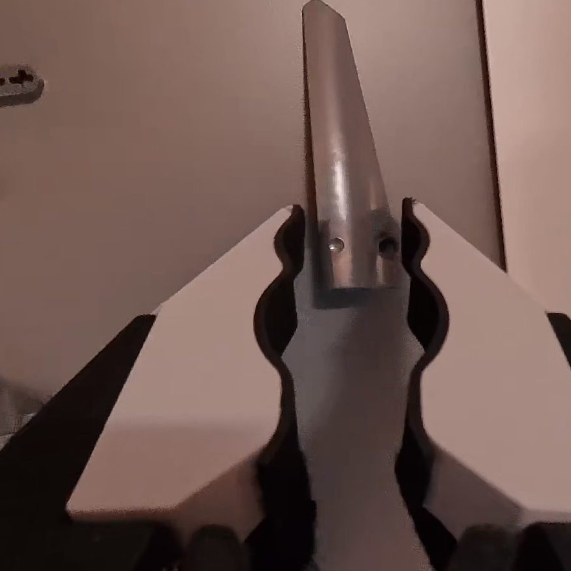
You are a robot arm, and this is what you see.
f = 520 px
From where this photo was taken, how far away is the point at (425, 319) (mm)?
103 mm
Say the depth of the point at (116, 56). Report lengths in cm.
15.2 cm
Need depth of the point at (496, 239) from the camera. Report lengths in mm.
161 mm
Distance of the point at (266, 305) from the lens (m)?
0.098 m
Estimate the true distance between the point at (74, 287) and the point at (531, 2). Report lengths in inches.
6.4 in
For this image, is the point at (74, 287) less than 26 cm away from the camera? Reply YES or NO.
YES
